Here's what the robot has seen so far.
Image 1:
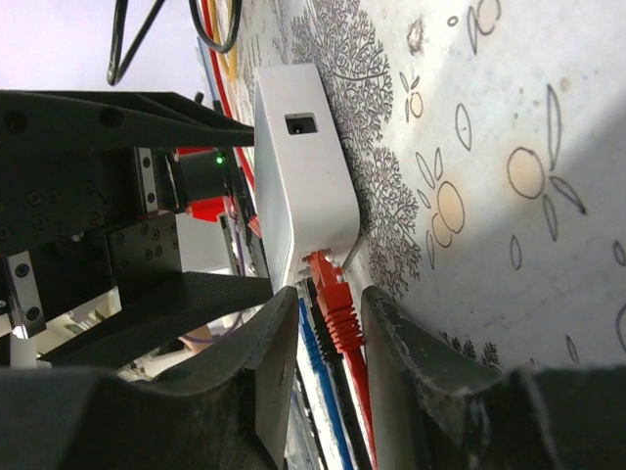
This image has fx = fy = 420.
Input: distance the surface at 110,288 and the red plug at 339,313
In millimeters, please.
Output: About 138 millimeters apart.
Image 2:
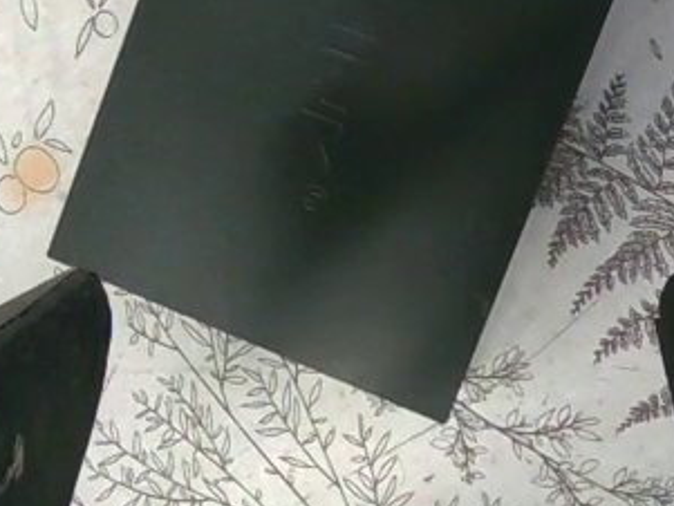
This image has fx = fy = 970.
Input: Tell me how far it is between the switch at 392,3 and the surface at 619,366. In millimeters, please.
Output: Best guess: 102 millimeters.
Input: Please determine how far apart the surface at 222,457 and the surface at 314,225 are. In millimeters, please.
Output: That's roughly 73 millimeters.
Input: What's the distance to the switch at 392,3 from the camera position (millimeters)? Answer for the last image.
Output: Roughly 207 millimeters from the viewpoint.
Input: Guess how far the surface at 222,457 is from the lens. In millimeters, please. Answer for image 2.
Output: That's 253 millimeters.
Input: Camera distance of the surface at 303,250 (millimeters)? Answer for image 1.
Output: It's roughly 141 millimeters from the lens.
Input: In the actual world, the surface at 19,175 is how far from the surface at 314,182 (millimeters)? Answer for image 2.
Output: Estimated: 87 millimeters.
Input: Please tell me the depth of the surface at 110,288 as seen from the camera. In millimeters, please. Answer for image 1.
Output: 220 millimeters, roughly.
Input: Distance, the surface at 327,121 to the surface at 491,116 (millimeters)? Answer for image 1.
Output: Roughly 80 millimeters.
